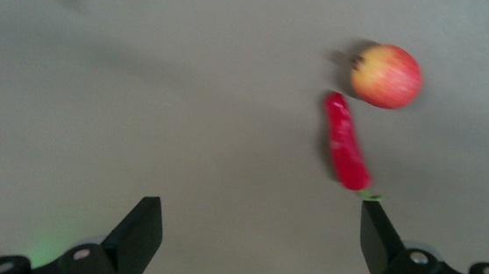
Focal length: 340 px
Sorting the image centre and the apple by x ascending, which comes first, the object or the centre? -> The centre
Would a small move of the gripper to the camera's left take it farther from the apple? -> Yes
